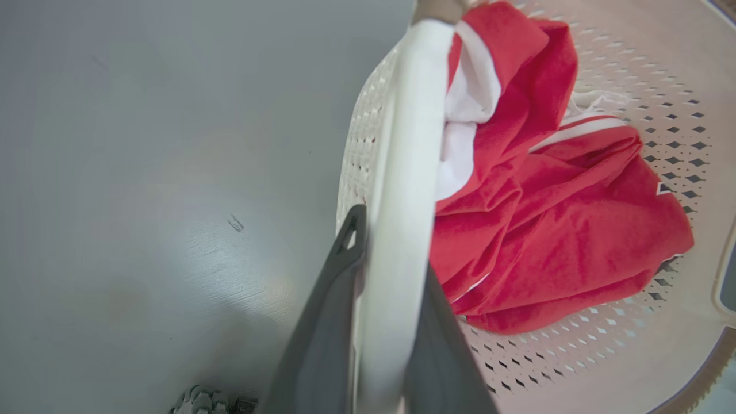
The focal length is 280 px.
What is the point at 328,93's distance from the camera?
0.937 feet

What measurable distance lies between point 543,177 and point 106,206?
402 millimetres

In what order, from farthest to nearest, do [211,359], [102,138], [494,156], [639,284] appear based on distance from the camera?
[211,359] > [102,138] > [639,284] > [494,156]

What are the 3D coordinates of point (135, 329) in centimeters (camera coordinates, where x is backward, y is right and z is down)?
(-31.1, -26.7, 15.4)

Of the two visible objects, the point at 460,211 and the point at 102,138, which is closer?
the point at 460,211

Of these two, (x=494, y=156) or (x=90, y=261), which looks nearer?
(x=494, y=156)

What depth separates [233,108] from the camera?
0.294 meters

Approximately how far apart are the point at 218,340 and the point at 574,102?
45.0cm

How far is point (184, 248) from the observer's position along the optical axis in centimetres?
30.4

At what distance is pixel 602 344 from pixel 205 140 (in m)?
0.396

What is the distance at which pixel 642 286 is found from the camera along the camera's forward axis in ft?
0.613

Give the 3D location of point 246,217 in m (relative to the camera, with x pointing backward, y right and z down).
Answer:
(-0.310, -0.133, 0.023)

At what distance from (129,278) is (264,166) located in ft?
0.629

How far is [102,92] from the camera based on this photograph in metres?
0.256

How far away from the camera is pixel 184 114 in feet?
0.926

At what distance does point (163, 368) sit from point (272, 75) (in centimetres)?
38.1

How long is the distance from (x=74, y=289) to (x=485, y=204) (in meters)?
0.406

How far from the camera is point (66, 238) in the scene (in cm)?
27.0

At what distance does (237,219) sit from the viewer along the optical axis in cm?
31.0

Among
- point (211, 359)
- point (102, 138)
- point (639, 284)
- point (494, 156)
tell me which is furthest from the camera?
point (211, 359)

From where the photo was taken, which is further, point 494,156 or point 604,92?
point 604,92

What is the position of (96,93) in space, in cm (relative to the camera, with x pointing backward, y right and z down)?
(-25.5, -25.9, -9.8)

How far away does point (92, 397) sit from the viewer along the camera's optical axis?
314 millimetres
